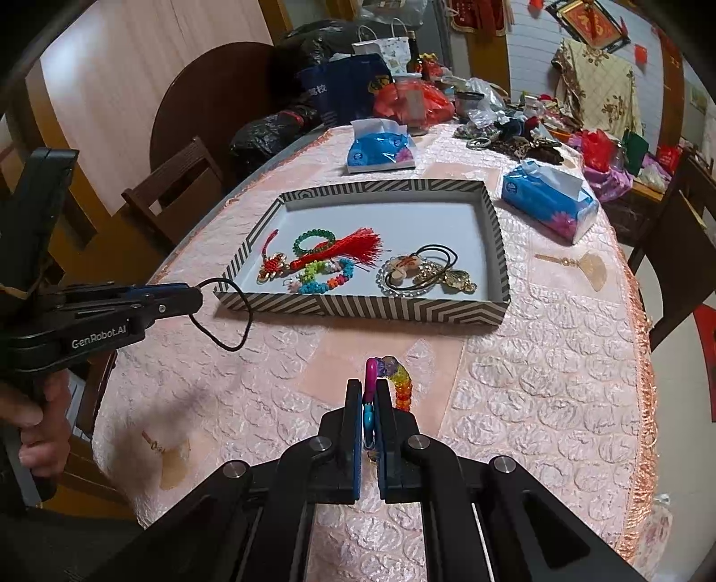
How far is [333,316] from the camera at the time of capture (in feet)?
0.94

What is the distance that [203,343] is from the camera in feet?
1.01

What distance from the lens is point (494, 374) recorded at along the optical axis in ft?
0.70

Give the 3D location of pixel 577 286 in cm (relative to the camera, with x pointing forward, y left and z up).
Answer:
(24.2, -24.8, 3.6)

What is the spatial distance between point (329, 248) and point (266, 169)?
0.49m

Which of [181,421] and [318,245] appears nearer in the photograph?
[181,421]

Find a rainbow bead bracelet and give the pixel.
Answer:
(398,381)

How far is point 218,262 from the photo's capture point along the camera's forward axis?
0.41 metres

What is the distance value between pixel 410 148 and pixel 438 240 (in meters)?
0.25

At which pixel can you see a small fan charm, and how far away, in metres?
[577,264], 0.257 metres

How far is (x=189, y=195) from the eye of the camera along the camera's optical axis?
77.6cm

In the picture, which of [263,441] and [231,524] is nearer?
[231,524]

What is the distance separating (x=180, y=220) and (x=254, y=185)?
0.40m

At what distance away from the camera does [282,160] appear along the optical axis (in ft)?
2.15

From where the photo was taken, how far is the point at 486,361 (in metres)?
0.22

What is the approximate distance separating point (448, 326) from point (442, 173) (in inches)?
12.99

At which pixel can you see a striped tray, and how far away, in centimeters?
[358, 307], 26.1 centimeters

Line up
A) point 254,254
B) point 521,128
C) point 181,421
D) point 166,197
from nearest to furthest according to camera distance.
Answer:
point 181,421
point 254,254
point 521,128
point 166,197

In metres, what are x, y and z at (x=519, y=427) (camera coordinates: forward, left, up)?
(0.183, -0.128, -0.088)

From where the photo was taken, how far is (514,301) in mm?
253
